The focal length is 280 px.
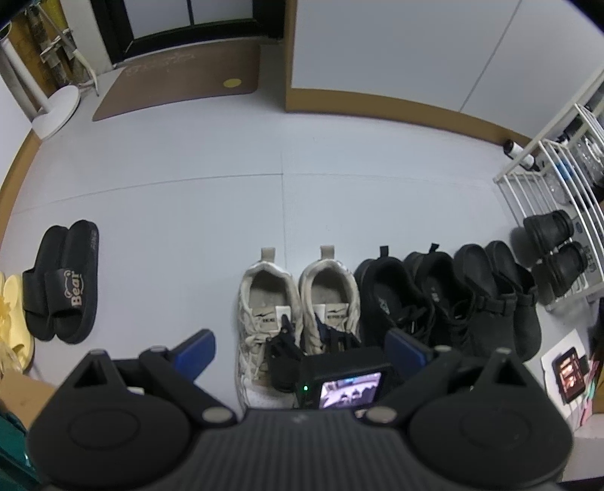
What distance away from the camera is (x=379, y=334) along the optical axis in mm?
418

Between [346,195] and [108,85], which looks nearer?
[346,195]

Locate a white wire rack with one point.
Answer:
[559, 181]

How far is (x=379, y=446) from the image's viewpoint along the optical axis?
0.049 m

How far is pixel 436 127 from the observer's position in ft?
2.287

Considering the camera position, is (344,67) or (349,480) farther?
(344,67)

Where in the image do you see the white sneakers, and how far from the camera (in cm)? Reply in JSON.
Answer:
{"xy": [298, 302], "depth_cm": 40.2}

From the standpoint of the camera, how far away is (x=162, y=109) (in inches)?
25.93

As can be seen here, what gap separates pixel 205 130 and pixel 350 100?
0.386 m

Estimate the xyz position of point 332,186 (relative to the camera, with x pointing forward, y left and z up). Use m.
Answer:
(0.594, -0.073, 0.176)

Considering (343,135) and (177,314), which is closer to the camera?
(177,314)

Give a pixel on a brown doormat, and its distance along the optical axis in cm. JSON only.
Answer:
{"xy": [181, 79], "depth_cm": 71.4}

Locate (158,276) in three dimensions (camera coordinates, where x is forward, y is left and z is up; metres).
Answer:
(0.497, 0.274, -0.019)

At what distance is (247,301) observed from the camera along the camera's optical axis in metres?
0.401

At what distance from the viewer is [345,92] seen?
600 millimetres

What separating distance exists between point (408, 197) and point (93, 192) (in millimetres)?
782

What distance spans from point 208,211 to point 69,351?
1.440 feet

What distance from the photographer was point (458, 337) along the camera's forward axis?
406 mm

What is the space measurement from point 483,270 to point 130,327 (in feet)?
2.436

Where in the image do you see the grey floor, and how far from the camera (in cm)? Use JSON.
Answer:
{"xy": [227, 196], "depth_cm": 56.6}

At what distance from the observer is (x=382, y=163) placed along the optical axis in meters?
0.631
